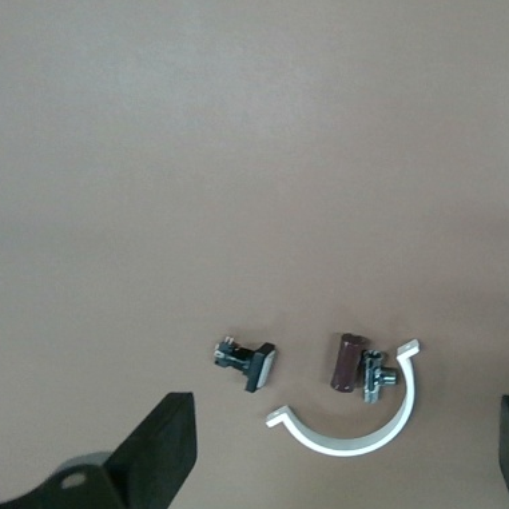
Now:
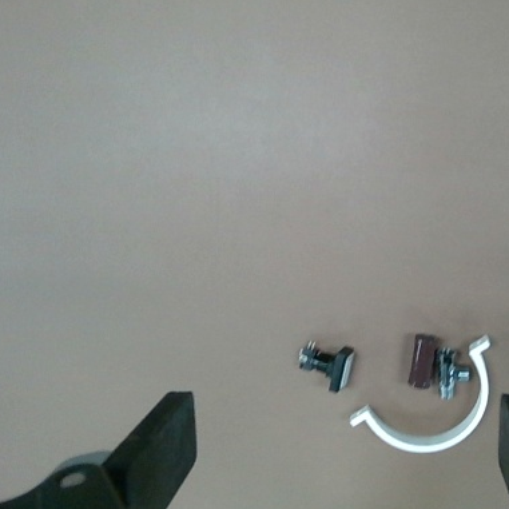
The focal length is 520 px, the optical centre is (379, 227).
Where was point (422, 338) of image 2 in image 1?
[349, 340]
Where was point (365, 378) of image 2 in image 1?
[285, 377]
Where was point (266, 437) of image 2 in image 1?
hidden
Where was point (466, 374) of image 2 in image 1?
[393, 378]
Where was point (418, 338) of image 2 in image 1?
[345, 339]
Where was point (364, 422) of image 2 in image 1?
[281, 424]
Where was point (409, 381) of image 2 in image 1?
[332, 382]
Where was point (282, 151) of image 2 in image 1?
[207, 126]
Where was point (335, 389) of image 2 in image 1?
[252, 388]
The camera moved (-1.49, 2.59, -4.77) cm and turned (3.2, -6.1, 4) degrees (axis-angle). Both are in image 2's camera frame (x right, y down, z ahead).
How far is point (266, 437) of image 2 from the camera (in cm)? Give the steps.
Match in image 1: hidden, so can't triangulate
Estimated depth ≈ 67.8 cm
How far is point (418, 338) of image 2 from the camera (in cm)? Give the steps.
Match in image 1: (345, 339)
Lens distortion: small
With the camera's turn undone = (345, 339) rotated by (-3.2, 6.1, -4) degrees = (409, 370)
Disparity in y = 370 − 338 = 32 px
Pixels from centre = 370 − 227 = 143 px
Depth = (focal length × move down − pixels from centre × move ahead) / disparity = (520 × 2.59 − 143 × (-4.77)) / 32 = (1346.8 − (-682.11)) / 32 = 2028.91 / 32 = 63.4 cm
